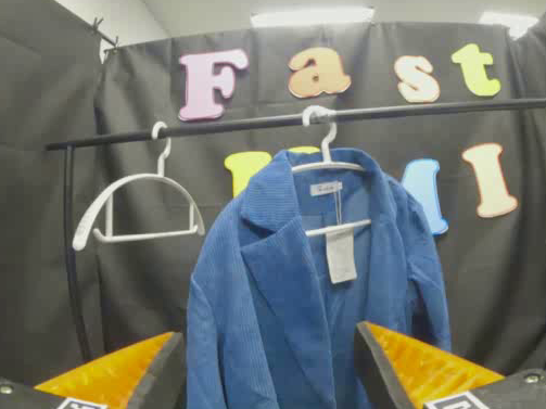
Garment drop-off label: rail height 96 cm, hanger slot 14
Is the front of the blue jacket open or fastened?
The front of the jacket is hanging open.

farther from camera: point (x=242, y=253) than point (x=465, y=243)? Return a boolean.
false

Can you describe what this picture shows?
A blue jacket and an empty white hanger hang on a dark rail in front of a black backdrop with colourful letters, with two orange gripper fingers at the bottom.

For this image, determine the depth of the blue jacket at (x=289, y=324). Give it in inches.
around 15.4 in

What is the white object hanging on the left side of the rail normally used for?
It is normally used for hanging up clothes.

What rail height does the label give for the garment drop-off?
96 cm

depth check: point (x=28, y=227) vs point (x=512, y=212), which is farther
point (x=512, y=212)

